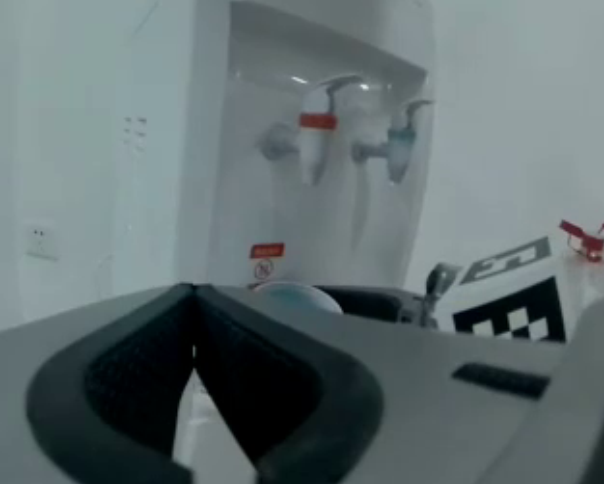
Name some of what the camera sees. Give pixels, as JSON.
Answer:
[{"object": "white water dispenser", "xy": [294, 41]}]

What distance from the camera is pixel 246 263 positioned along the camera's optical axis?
0.25 metres

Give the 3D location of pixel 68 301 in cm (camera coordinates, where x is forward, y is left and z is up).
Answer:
(54.4, 50.3, -17.7)

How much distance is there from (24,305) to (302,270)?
0.70 meters

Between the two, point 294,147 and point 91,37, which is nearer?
point 294,147

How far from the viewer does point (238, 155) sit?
203 mm

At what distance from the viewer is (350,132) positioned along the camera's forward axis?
28.2cm

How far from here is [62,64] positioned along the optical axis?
0.35m

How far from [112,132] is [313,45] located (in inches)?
17.18

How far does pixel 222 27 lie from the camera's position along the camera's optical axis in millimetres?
137

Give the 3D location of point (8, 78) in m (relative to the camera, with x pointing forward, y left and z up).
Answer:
(0.303, 0.550, 0.289)

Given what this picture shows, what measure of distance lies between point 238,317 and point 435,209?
53.6cm

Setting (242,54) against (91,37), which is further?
(91,37)

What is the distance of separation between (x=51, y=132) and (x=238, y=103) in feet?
1.62

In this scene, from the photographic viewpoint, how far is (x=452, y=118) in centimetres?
58.3

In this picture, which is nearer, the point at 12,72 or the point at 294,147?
the point at 294,147

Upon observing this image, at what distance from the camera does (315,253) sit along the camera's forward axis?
0.993 ft

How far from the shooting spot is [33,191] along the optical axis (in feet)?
1.41
